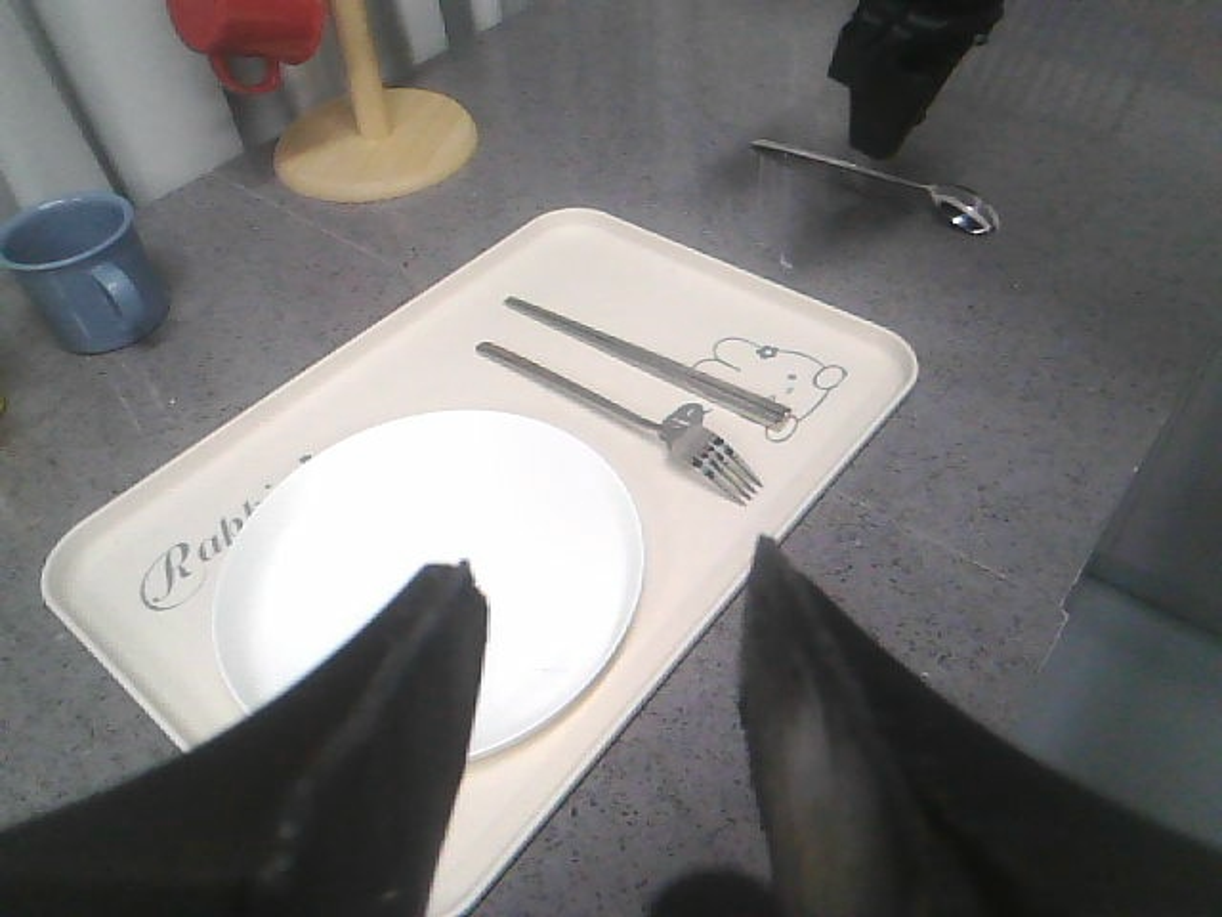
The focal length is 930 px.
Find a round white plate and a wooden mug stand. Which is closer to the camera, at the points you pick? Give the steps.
Round white plate: pixel (499, 491), depth ≈ 45.1 cm
Wooden mug stand: pixel (375, 144), depth ≈ 69.0 cm
Depths: 45.1 < 69.0
Closer to the camera: round white plate
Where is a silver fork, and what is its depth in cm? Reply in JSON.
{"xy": [694, 444], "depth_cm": 46.7}
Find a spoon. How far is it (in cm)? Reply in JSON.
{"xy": [957, 201], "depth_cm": 60.5}
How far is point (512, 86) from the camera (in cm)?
77.0
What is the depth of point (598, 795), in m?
0.351
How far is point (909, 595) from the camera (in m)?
0.404
